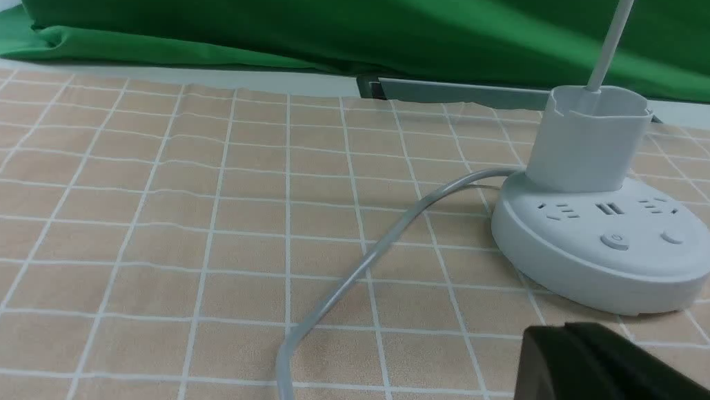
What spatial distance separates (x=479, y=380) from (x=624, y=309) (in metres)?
0.113

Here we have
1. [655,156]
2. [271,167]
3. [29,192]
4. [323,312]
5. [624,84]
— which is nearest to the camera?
[323,312]

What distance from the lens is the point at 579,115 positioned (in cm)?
39.3

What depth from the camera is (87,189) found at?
39.8 cm

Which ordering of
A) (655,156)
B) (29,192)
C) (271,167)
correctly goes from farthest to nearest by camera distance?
1. (655,156)
2. (271,167)
3. (29,192)

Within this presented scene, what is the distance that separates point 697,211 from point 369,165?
9.69 inches

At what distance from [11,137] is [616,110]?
0.416 metres

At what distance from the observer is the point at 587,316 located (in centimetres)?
36.4

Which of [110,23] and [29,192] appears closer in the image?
[29,192]

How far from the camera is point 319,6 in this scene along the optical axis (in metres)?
0.576

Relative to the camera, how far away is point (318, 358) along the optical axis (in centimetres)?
30.7

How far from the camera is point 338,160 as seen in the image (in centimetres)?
47.5

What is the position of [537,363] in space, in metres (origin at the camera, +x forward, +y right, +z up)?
(0.105, 0.030, -0.027)

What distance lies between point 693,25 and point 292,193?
45.9 cm

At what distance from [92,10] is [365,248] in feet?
1.163

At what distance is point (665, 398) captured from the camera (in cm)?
9.2

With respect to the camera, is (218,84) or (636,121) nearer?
(636,121)

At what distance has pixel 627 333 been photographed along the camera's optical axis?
0.356 metres

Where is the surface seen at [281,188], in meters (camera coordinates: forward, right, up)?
(0.431, -0.051, 0.008)

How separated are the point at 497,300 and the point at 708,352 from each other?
116 millimetres

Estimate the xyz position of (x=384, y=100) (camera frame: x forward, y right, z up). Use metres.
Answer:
(0.578, 0.027, 0.092)

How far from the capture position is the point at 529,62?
2.042ft

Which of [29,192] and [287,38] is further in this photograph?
[287,38]
